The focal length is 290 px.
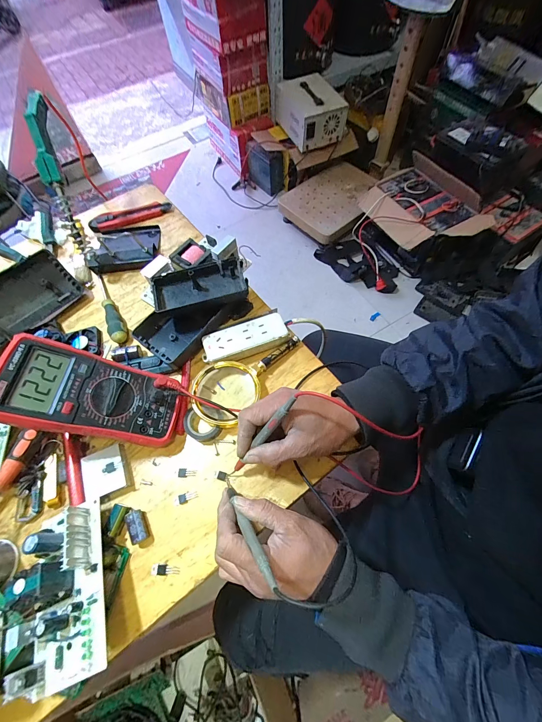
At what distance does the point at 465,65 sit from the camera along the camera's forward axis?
1.070 metres

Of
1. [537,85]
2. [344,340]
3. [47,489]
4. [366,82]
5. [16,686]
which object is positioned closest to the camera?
[16,686]

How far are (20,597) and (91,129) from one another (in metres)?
2.774

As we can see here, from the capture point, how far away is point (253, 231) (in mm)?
1291

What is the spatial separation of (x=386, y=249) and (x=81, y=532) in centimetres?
126.4

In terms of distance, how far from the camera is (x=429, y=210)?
101.4 centimetres

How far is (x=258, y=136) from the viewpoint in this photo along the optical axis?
119.9 centimetres

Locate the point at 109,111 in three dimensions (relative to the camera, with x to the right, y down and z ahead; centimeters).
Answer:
(-114.1, -176.4, 208.2)

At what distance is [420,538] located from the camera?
416 mm

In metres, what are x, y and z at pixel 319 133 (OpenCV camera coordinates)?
(0.190, -0.885, 1.145)

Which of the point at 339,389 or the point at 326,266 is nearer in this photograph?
the point at 339,389

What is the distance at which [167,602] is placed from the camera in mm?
311

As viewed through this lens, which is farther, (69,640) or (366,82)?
(366,82)

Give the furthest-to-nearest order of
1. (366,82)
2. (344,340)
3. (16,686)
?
(366,82), (344,340), (16,686)

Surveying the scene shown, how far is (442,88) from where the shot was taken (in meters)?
1.165

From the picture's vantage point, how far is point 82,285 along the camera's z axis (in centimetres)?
49.4

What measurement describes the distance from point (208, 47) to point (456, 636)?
1605 mm

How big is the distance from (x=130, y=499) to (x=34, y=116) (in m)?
0.516

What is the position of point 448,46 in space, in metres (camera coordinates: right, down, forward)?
(0.768, -1.365, 1.276)

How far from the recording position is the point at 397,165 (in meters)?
1.289

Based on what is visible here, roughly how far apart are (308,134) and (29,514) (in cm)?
137.4

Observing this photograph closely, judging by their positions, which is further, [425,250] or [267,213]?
[267,213]

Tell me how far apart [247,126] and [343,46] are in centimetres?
51.1
